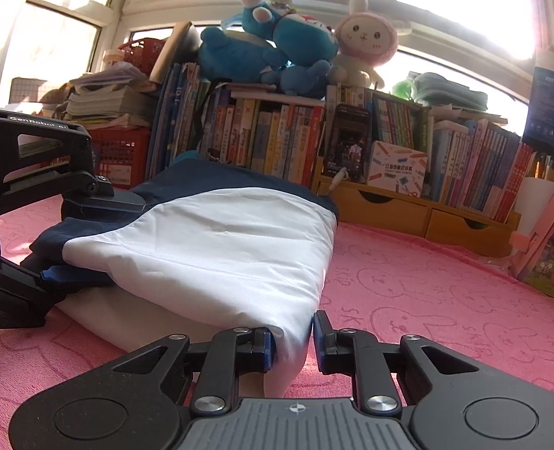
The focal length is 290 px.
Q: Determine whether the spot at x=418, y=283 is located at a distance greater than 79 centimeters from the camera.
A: No
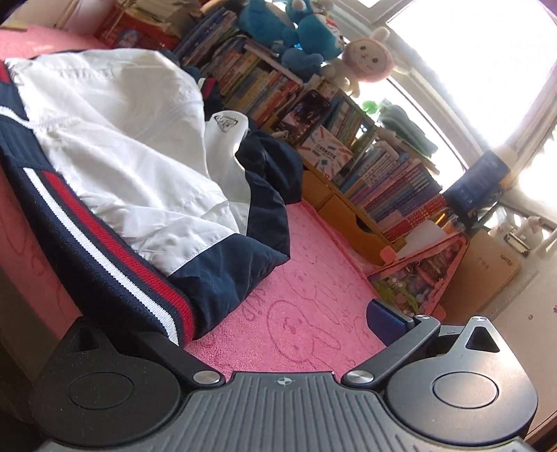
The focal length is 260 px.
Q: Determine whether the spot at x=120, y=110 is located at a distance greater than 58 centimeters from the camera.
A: No
